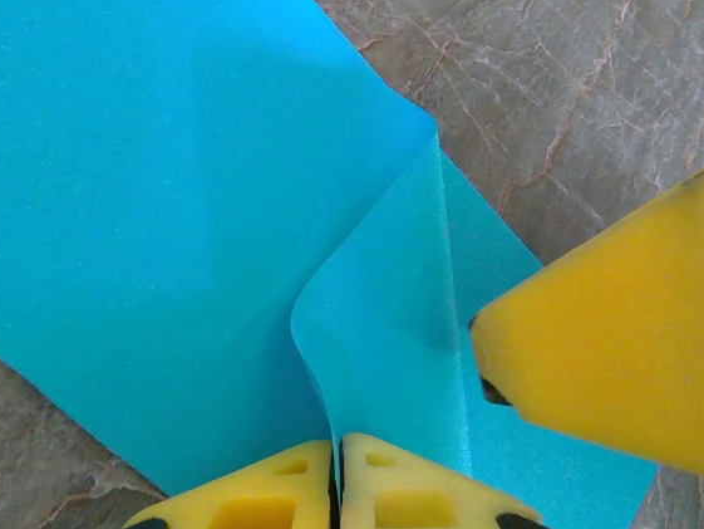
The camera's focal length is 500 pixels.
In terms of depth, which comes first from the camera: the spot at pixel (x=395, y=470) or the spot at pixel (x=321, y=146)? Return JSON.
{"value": "spot at pixel (x=395, y=470)"}

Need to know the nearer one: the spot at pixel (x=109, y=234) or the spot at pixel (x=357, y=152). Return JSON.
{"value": "spot at pixel (x=109, y=234)"}

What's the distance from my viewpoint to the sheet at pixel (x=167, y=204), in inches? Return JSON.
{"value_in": 3.5}

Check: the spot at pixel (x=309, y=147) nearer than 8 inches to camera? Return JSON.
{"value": true}

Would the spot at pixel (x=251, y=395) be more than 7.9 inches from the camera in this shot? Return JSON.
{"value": false}

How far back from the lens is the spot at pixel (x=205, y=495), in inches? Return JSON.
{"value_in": 2.7}

